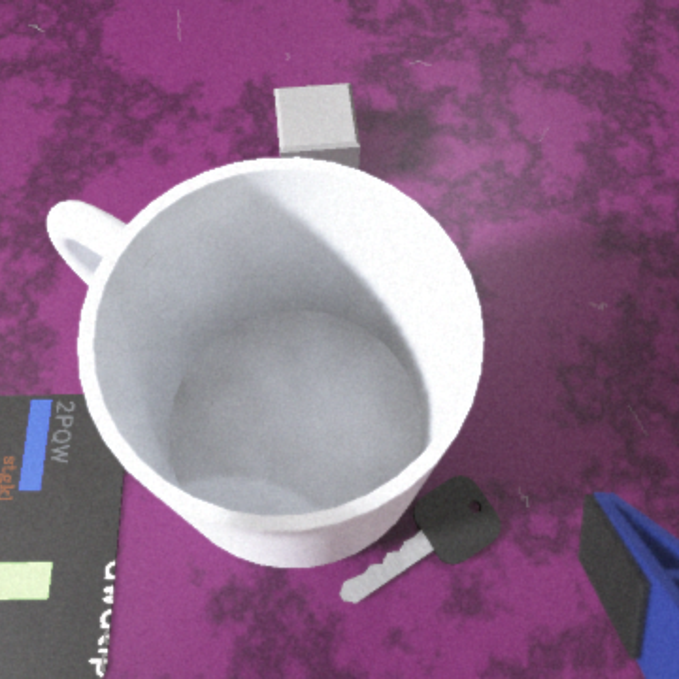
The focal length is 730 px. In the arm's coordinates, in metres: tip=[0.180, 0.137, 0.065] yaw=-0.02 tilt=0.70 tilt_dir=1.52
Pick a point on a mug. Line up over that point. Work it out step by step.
Mug: pixel (276, 351)
Going straight down, the gripper lands at: (300, 581)
Gap right in the picture ≈ -0.009 m
Gap up in the picture ≈ 0.073 m
Picture right, in the arm's axes = (cos(yaw), sin(yaw)) = (cos(-0.02), sin(-0.02)) = (1.000, -0.020)
Picture up, in the arm's axes = (-sin(yaw), cos(yaw)) = (0.020, 1.000)
Move = gap right × picture right + gap up × picture up = -0.009 × (1.000, -0.020) + 0.073 × (0.020, 1.000) = (-0.008, 0.073) m
Goal = tip + move = (0.180, 0.137) + (-0.008, 0.073) = (0.172, 0.210) m
Length of the move = √((-0.008)² + 0.073²) = 0.073 m
Already lined up (within 0.02 m)? 0.073 ≥ 0.02, so no
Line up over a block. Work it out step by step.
Block: pixel (317, 123)
Going straight down, the gripper lands at: (300, 581)
Gap right in the picture ≈ 0.004 m
Gap up in the picture ≈ 0.148 m
Picture right, in the arm's axes = (cos(yaw), sin(yaw)) = (cos(-0.02), sin(-0.02)) = (1.000, -0.020)
Picture up, in the arm's axes = (-sin(yaw), cos(yaw)) = (0.020, 1.000)
Move = gap right × picture right + gap up × picture up = 0.004 × (1.000, -0.020) + 0.148 × (0.020, 1.000) = (0.007, 0.148) m
Goal = tip + move = (0.180, 0.137) + (0.007, 0.148) = (0.187, 0.285) m
Length of the move = √(0.007² + 0.148²) = 0.148 m
Already lined up (within 0.02 m)? 0.148 ≥ 0.02, so no
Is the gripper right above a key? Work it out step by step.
Key: pixel (436, 534)
Going straight down, the gripper lands at: (300, 581)
Gap right in the picture ≈ 0.042 m
Gap up in the picture ≈ 0.013 m
Picture right, in the arm's axes = (cos(yaw), sin(yaw)) = (cos(-0.02), sin(-0.02)) = (1.000, -0.020)
Picture up, in the arm's axes = (-sin(yaw), cos(yaw)) = (0.020, 1.000)
Move = gap right × picture right + gap up × picture up = 0.042 × (1.000, -0.020) + 0.013 × (0.020, 1.000) = (0.042, 0.012) m
Goal = tip + move = (0.180, 0.137) + (0.042, 0.012) = (0.222, 0.149) m
Length of the move = √(0.042² + 0.012²) = 0.044 m
Lined up (within 0.02 m)? 0.044 ≥ 0.02, so no
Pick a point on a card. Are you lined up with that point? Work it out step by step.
Card: pixel (31, 544)
Going straight down, the gripper lands at: (300, 581)
Gap right in the picture ≈ -0.082 m
Gap up in the picture ≈ 0.011 m
Picture right, in the arm's axes = (cos(yaw), sin(yaw)) = (cos(-0.02), sin(-0.02)) = (1.000, -0.020)
Picture up, in the arm's axes = (-sin(yaw), cos(yaw)) = (0.020, 1.000)
Move = gap right × picture right + gap up × picture up = -0.082 × (1.000, -0.020) + 0.011 × (0.020, 1.000) = (-0.082, 0.013) m
Goal = tip + move = (0.180, 0.137) + (-0.082, 0.013) = (0.098, 0.150) m
Length of the move = √((-0.082)² + 0.013²) = 0.083 m
Lined up (within 0.02 m)? 0.083 ≥ 0.02, so no
